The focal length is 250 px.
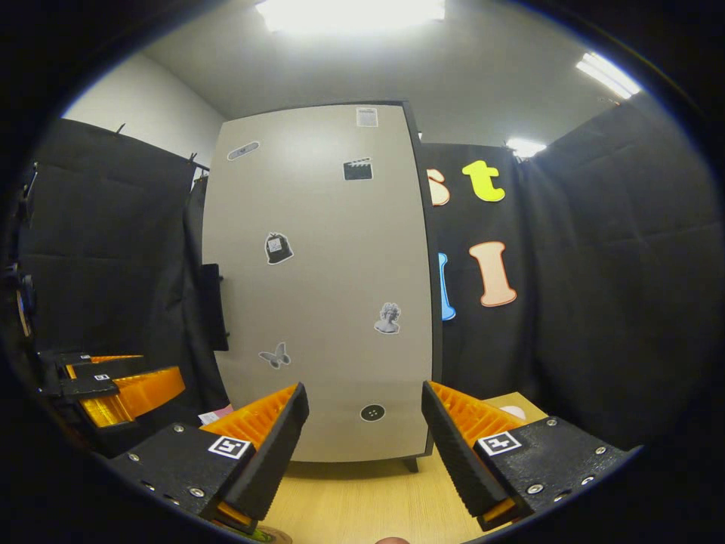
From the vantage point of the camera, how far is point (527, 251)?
910 mm

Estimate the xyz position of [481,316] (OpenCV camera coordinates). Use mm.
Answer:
(481, 203, 875)

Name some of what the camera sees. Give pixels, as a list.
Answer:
- handle (212, 306)

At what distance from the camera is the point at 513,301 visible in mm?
867

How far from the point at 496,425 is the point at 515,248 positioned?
107.0 centimetres

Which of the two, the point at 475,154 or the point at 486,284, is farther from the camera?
the point at 475,154

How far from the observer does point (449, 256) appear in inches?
37.87

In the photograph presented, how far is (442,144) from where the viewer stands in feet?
3.78

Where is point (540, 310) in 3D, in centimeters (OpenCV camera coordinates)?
(76.6, 18.0, 81.9)

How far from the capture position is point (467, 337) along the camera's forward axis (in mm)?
862

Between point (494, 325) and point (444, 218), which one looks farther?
point (444, 218)

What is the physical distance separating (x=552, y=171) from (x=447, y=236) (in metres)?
0.70

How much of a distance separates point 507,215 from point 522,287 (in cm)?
39.4

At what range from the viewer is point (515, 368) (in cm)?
79.5

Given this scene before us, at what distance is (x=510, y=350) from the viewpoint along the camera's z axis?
0.82 m

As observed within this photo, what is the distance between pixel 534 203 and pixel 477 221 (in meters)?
0.35

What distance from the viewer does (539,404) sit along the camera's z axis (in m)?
0.70
